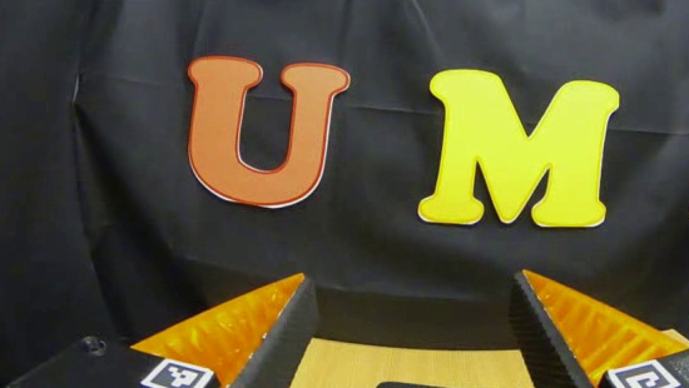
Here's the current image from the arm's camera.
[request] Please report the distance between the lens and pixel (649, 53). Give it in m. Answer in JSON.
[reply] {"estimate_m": 0.477}
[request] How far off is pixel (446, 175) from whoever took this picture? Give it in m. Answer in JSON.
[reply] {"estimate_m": 0.575}
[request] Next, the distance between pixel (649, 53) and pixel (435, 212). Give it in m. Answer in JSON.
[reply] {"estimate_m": 0.470}
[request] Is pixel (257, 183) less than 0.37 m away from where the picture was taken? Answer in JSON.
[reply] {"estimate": false}
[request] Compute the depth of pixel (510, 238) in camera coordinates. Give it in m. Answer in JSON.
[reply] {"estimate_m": 0.590}
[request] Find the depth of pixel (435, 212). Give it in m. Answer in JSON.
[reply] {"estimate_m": 0.591}
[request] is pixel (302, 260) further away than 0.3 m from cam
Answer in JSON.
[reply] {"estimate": true}
